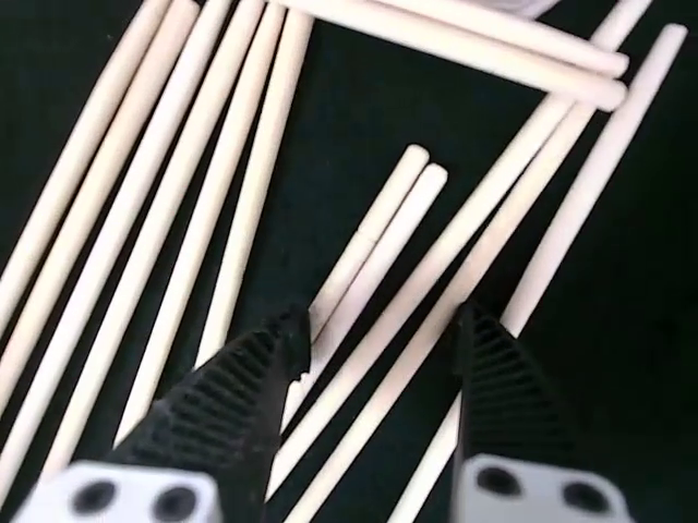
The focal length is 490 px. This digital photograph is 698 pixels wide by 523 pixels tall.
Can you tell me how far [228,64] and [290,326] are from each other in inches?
2.59

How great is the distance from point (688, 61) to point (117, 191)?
0.473ft

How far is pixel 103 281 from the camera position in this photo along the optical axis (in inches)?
5.41

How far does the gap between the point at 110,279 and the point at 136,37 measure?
64mm

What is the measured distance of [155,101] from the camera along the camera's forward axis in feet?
0.418

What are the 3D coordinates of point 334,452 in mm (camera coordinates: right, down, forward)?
(-2, 58, 144)

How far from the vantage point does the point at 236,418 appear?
92mm

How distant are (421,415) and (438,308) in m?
0.032

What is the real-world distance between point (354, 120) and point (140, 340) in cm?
8.7

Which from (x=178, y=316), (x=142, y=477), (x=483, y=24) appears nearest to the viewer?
(x=142, y=477)

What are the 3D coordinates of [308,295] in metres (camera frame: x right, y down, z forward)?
(-0.009, 0.011, 0.135)

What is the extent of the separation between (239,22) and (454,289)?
0.085 m

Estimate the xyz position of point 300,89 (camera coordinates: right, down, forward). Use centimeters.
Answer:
(-1.0, -4.0, 12.2)

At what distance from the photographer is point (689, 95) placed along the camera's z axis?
4.53 inches

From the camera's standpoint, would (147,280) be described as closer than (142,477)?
No

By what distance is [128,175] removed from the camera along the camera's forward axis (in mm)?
130

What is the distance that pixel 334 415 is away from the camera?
0.464ft

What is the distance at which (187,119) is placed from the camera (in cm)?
12.9

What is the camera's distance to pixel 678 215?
0.122 meters

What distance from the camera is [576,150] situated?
0.120 metres

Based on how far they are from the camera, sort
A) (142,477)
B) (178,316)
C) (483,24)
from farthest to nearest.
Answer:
(178,316) > (483,24) > (142,477)

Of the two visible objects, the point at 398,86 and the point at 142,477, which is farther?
the point at 398,86

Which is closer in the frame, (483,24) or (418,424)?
(483,24)
